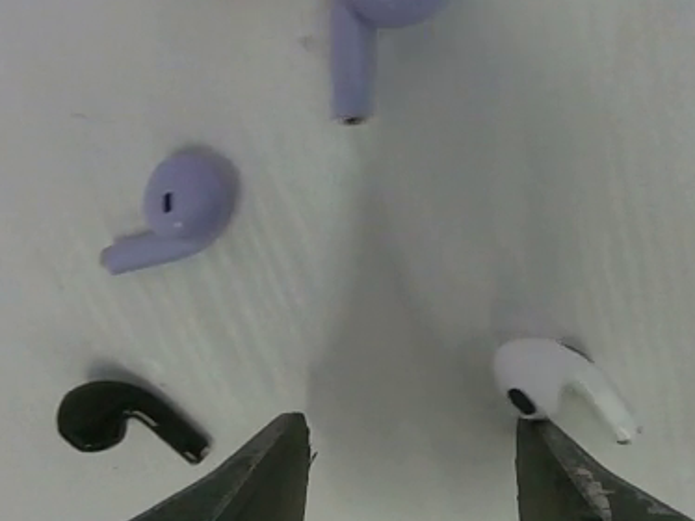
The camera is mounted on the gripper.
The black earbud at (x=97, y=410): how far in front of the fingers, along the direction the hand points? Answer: about 0.9 centimetres
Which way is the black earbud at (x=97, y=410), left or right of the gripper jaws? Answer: left
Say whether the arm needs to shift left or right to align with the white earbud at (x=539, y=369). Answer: right
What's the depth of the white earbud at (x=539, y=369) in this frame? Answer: about 14.0 centimetres
